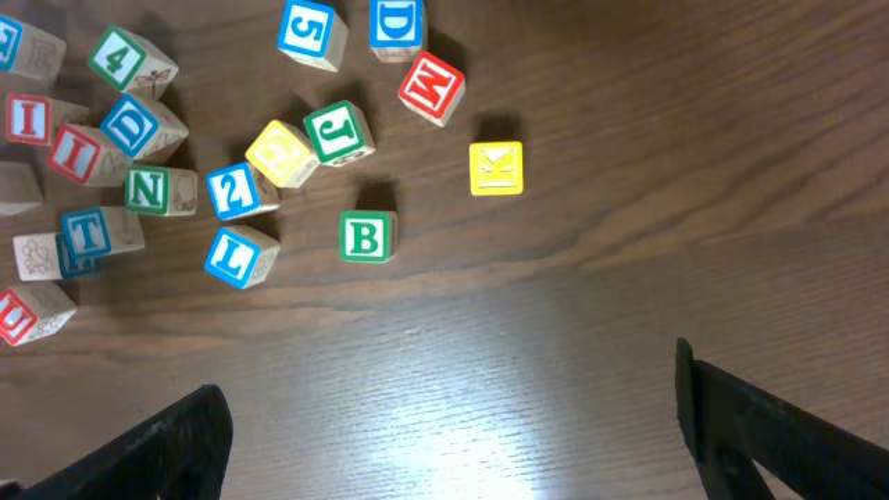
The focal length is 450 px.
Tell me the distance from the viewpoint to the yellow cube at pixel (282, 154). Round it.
The yellow cube at pixel (282, 154) sits about 27 cm away.

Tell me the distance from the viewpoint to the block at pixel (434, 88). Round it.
The block at pixel (434, 88) sits about 26 cm away.

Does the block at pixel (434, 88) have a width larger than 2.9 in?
no

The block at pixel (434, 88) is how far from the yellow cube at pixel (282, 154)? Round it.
About 10 cm.

